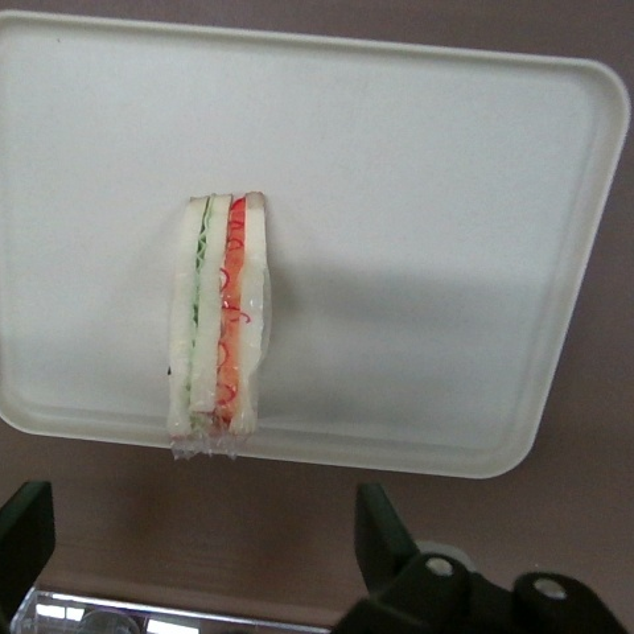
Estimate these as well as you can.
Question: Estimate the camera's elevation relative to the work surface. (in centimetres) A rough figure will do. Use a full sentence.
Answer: The lens's height over the work surface is 32 centimeters.

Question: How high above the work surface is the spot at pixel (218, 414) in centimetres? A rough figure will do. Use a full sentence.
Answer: Measured up from the work surface, the spot at pixel (218, 414) is at 6 centimeters.

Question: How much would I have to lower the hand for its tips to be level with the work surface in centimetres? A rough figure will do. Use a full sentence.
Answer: To bring its tips level with the work surface, the hand must descend 18 centimeters.

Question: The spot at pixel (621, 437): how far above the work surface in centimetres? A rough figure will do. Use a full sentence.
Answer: The spot at pixel (621, 437) is 0 centimeters above the work surface.

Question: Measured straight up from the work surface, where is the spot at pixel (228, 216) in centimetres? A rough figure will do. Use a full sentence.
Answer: Measured up from the work surface, the spot at pixel (228, 216) is at 2 centimeters.

